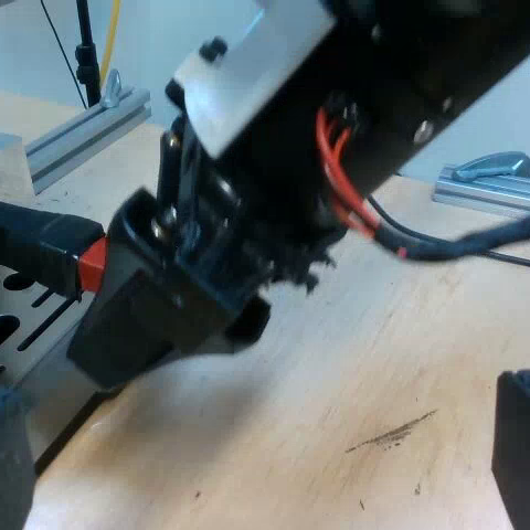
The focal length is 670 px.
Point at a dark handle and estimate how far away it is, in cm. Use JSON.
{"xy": [41, 245], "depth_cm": 26.2}
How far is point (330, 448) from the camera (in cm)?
37.9
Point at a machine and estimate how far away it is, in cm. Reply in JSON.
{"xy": [301, 115], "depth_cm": 19.1}
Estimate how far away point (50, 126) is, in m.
0.728
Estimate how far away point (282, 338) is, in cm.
45.4
